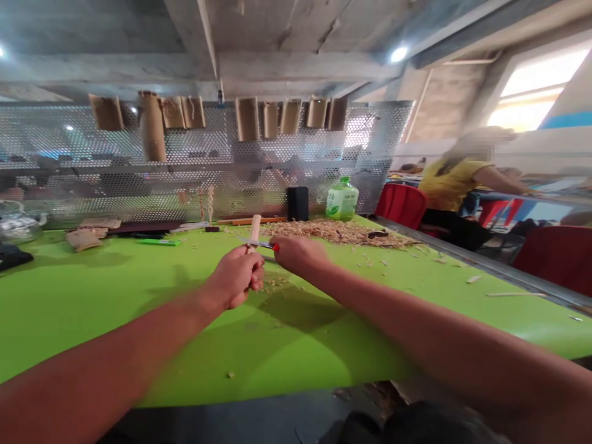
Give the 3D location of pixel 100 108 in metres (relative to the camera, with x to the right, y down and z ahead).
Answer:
(-0.507, -0.398, 0.411)

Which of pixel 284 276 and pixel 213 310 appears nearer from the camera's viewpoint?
pixel 213 310

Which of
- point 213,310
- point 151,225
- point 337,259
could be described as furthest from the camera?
point 151,225

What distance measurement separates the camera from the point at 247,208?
2.846 feet

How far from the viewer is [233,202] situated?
88.3 cm

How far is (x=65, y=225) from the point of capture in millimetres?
562

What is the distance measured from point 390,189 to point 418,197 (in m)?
0.230

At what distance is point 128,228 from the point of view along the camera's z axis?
0.585 meters

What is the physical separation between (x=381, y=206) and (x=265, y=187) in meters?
1.089

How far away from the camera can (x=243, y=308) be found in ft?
1.011

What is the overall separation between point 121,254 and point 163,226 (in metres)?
0.231

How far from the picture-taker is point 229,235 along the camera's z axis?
0.612m

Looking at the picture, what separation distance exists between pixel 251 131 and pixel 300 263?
0.550 meters

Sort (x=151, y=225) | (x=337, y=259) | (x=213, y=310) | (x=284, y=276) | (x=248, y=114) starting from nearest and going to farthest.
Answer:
(x=213, y=310) < (x=284, y=276) < (x=337, y=259) < (x=248, y=114) < (x=151, y=225)

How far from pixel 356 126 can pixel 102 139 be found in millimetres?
8421

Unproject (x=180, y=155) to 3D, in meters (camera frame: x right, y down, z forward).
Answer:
(-4.148, -3.201, 6.374)

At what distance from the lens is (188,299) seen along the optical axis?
21.5 cm

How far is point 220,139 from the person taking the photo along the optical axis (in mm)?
4024

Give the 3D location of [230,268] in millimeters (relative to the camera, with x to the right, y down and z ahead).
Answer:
(-92, 87, 261)

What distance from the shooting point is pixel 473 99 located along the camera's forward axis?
5.263 metres

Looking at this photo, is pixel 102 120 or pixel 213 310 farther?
pixel 102 120

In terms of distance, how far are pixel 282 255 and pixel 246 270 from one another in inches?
3.60
